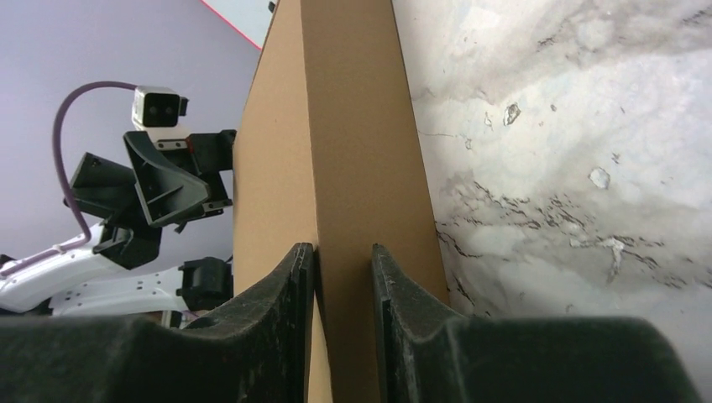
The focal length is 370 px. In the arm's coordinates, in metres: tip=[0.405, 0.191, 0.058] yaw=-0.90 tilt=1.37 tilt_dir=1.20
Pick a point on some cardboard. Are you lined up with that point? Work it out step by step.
Cardboard: at (332, 186)
Spot straight below the gripper: (402, 249)
Gap right in the picture: about -0.003 m
Gap up in the picture: about 0.027 m
Picture right, in the arm's axes = (cos(yaw), sin(yaw)) = (cos(-0.90), sin(-0.90)) = (0.622, -0.783)
Picture up, in the arm's axes = (-sin(yaw), cos(yaw)) = (0.783, 0.622)
Move = gap right * picture right + gap up * picture up = -0.003 * (0.622, -0.783) + 0.027 * (0.783, 0.622) = (0.019, 0.019) m
Target = tip + move = (0.405, 0.191) + (0.019, 0.019) = (0.424, 0.210) m
Distance to move = sqrt(0.019^2 + 0.019^2) = 0.027 m
Lined up (within 0.02 m)? 0.027 >= 0.02, so no
